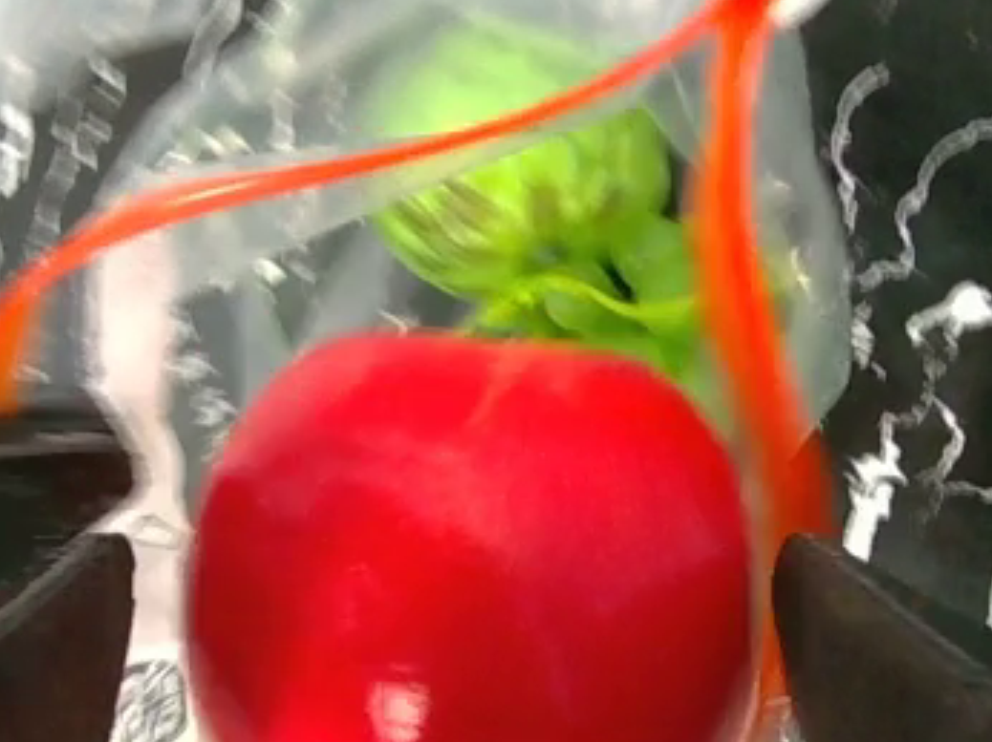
the red round fruit at pixel 468,620 fingertip range (inches): 1
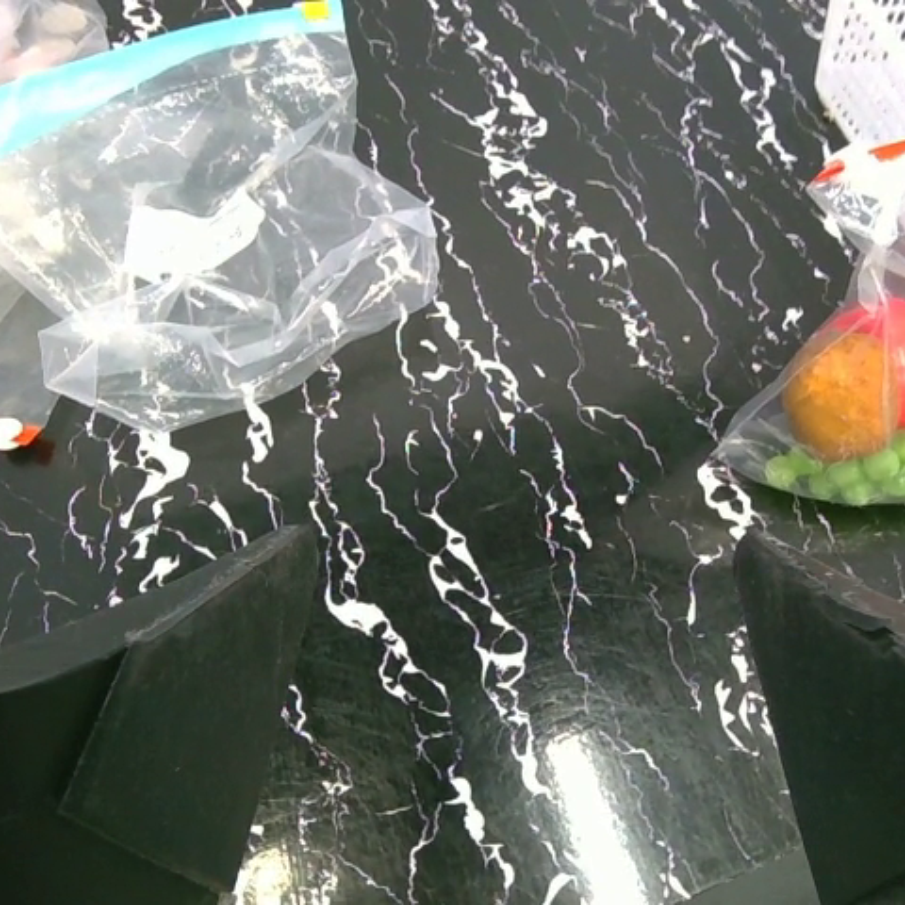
the fuzzy brown-orange toy ball at pixel 843,391 fingertip range (inches): 11
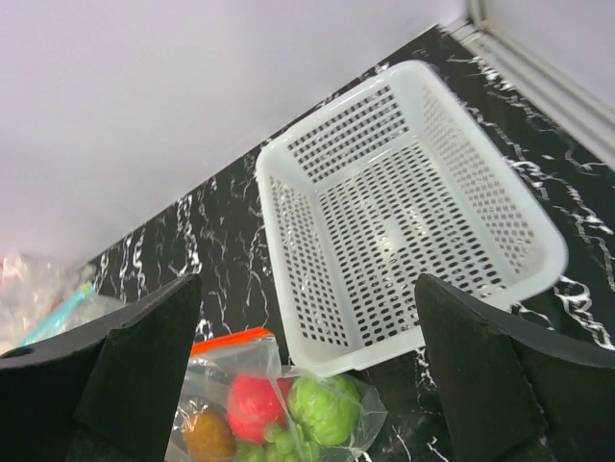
the basket at pixel 387,188 fingertip range (inches): 16
